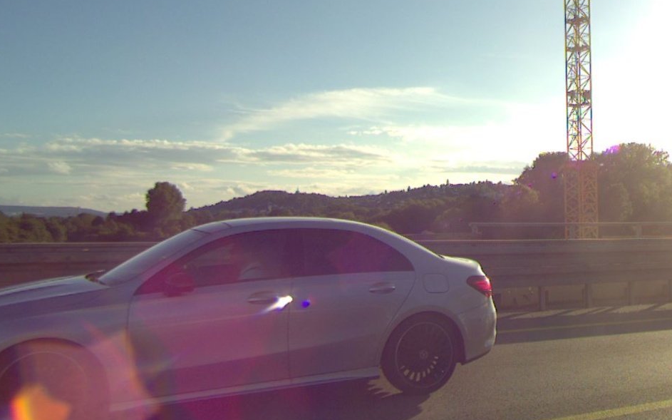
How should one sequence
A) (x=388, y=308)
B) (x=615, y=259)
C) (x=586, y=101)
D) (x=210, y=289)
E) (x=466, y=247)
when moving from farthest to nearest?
(x=586, y=101) → (x=615, y=259) → (x=466, y=247) → (x=388, y=308) → (x=210, y=289)

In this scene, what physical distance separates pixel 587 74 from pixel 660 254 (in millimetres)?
52707

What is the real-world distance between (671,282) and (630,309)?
3.57 metres

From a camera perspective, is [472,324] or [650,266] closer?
[472,324]

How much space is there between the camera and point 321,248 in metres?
5.95

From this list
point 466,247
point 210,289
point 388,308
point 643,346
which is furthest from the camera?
point 643,346

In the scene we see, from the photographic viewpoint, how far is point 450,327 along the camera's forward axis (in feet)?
19.5

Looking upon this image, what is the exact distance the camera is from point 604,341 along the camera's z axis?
7762 millimetres

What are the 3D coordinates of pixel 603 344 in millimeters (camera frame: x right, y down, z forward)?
(2973, 1455, 7493)

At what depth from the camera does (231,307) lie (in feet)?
17.6

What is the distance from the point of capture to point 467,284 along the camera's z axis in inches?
236

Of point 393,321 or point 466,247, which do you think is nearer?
point 393,321

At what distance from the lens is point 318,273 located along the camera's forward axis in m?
6.06

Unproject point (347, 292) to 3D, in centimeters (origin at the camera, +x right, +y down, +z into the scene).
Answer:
(9, 62, 562)

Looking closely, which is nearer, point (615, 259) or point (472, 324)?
point (472, 324)

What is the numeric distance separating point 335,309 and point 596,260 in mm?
7412

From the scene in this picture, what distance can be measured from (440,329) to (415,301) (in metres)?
0.33

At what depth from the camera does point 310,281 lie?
5565 millimetres

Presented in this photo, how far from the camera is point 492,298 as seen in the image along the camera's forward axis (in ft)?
19.7

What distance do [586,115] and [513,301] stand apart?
58759 millimetres

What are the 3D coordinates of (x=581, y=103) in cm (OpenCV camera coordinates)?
(2189, -922, 6024)

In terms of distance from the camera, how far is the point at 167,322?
522 centimetres

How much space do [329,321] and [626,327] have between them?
528 centimetres
